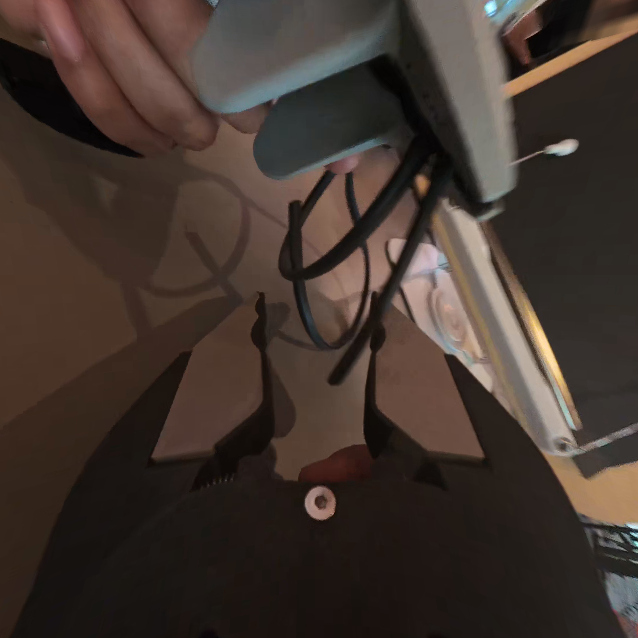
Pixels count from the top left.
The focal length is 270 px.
Q1. Which is the far one, point 0,22 or point 92,49?
A1. Point 0,22

Q2. What's the depth of point 399,378 in this frame? Round it. Write numbers in words.
A2. Eight centimetres

Q3. Which is nearer to us in this shot, point 63,603 or point 312,196?
A3. Point 63,603

Q4. What's the length of the vector from point 92,49 to point 9,338? Round it. Write numbers in words.
A4. Ten centimetres

Q5. What distance separates point 9,338 from the camera? Round it. Write numbers in words.
A5. Nine centimetres

Q6. How distant is point 0,22 from point 312,196? Round it. Write numbers in words.
A6. Sixteen centimetres

Q7. Range to point 614,183? Round it. Write numbers in words.
A7. Nineteen centimetres

